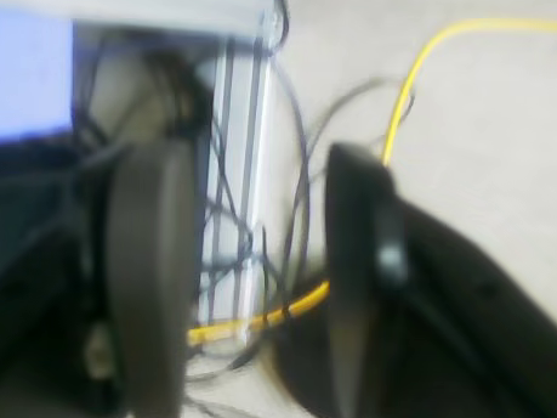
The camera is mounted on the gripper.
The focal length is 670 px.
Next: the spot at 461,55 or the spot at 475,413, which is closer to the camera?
Of the spot at 461,55 and the spot at 475,413, the shallower in depth is the spot at 475,413.

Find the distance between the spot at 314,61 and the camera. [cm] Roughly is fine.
The range from the camera to the spot at 314,61 is 82cm.

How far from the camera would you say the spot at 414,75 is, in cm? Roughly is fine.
Judging by eye, the spot at 414,75 is 80cm from the camera.

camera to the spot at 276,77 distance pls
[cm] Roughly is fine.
Looking through the camera, the spot at 276,77 is about 82cm away.

